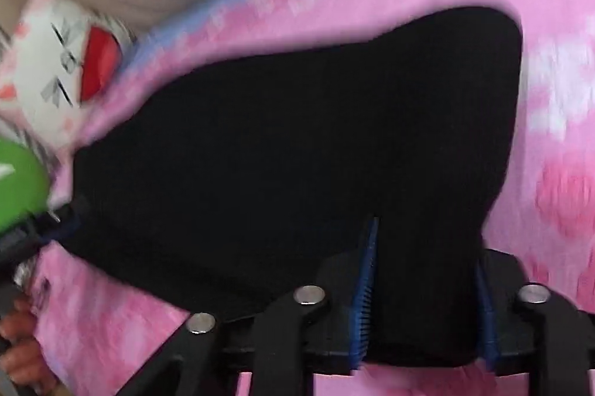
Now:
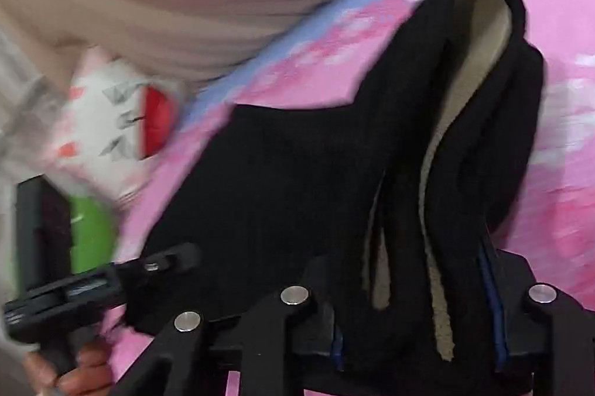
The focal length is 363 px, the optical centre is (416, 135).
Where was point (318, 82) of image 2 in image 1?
[274, 29]
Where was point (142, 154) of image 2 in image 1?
[78, 100]
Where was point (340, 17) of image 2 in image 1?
out of view
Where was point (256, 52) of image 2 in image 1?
out of view
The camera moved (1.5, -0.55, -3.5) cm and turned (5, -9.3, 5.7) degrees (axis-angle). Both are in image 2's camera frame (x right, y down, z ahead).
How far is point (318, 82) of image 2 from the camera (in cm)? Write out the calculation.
In image 1: (274, 29)
Lens distortion: too large to triangulate
Depth by eye ≈ 41.1 cm
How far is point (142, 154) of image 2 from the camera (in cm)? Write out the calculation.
In image 1: (78, 100)
Lens distortion: too large to triangulate
Depth by eye ≈ 70.0 cm
